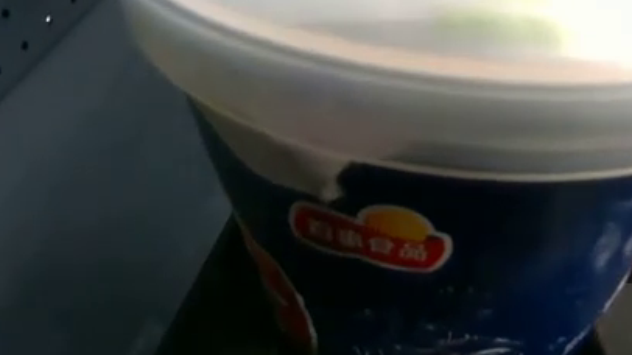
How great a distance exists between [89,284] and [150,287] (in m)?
0.028

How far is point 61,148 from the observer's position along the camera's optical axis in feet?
0.979

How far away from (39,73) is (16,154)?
0.223ft

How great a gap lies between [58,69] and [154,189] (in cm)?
12.9

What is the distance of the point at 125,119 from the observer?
30.7cm

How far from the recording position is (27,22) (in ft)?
1.095

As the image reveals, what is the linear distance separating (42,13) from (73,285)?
0.636ft

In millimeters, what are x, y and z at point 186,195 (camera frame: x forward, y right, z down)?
(272, -66, 9)

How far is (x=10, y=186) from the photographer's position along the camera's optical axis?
28.7 cm

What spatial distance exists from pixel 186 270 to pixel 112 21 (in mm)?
213

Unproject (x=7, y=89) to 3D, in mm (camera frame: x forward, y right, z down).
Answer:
(328, -186, -54)

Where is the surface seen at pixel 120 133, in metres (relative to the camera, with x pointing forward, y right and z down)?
(0.301, -0.109, -0.025)

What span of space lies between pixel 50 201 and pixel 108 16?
160 millimetres

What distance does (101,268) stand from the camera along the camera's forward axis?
0.253m

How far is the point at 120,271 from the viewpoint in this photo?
0.823 feet

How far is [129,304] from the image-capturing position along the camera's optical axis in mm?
241

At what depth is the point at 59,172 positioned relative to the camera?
0.289 m

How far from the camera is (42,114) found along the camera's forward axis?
31.6 cm
